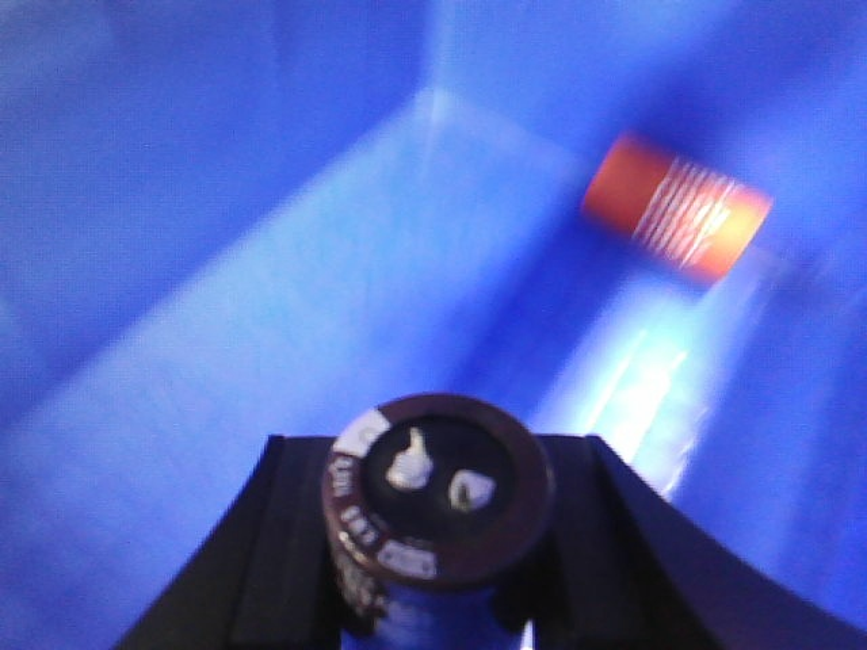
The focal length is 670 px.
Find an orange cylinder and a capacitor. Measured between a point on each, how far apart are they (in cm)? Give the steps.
Orange cylinder: at (678, 209), depth ≈ 34.0 cm
Capacitor: at (436, 494), depth ≈ 8.3 cm
Gap in the image plane ≈ 14.2 cm
Depth gap = 34.0 - 8.3 = 25.7 cm
Total distance = √(gap in the image plane² + depth gap²) = √(14.2² + 25.7²) = 29.4 cm
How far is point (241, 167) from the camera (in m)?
0.287
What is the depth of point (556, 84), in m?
0.359
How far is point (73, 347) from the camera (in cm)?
26.3
